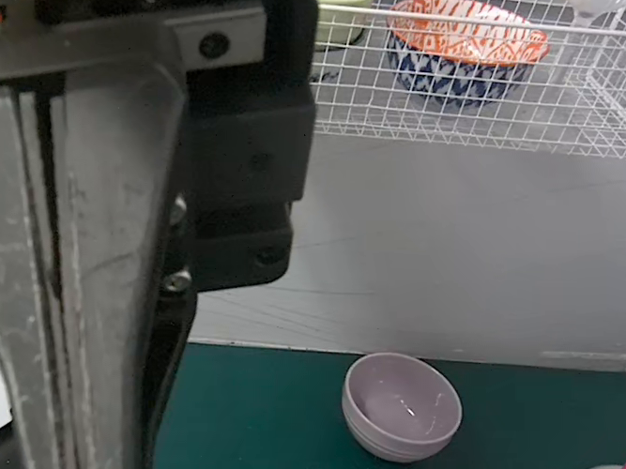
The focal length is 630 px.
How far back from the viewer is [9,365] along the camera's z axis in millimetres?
93

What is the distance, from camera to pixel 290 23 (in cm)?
14.5

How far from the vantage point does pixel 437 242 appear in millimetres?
808

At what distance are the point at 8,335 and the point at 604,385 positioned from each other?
36.26 inches

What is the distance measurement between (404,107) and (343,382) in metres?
0.281

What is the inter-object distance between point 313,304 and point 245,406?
0.540 feet

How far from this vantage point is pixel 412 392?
0.764m

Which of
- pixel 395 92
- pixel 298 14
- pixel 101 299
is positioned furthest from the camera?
pixel 395 92

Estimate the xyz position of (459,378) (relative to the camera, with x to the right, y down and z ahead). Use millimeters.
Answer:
(174, 173, 845)

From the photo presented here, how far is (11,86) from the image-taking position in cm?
11.3

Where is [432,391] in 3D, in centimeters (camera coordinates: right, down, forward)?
(12.8, 17.0, 75.7)

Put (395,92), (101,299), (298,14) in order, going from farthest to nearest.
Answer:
(395,92), (298,14), (101,299)

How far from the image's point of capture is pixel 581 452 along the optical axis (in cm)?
79.3

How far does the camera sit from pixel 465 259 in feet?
2.713

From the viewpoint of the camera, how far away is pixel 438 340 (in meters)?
0.885

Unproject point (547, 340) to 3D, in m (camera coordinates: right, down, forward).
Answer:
(0.290, 0.138, 0.913)

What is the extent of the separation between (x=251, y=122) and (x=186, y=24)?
0.073 feet

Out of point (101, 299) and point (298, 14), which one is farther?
point (298, 14)

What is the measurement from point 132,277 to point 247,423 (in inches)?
24.48

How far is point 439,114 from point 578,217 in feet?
1.114

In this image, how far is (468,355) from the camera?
909 millimetres
